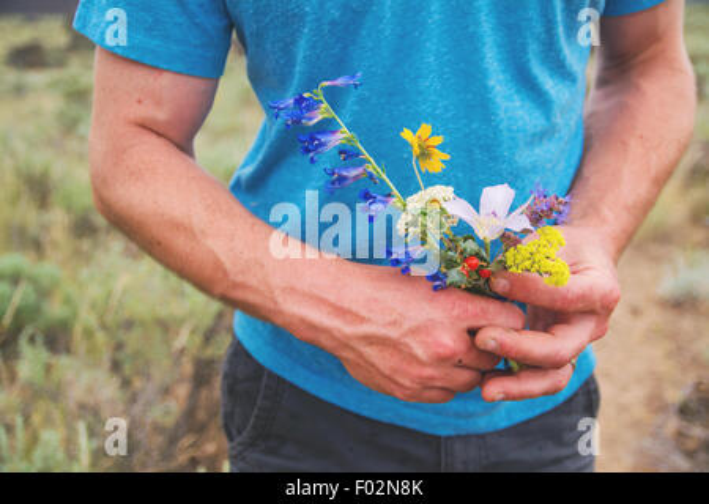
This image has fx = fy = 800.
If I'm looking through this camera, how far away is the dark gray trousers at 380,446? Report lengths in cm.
Approximately 81.1cm.
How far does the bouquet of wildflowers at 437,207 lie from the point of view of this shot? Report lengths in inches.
Looks like 22.7in.
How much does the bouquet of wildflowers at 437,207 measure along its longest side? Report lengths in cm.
It comes to about 25.7cm.
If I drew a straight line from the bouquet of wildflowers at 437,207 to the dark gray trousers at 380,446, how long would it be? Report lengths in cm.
That's roughly 33.1cm.
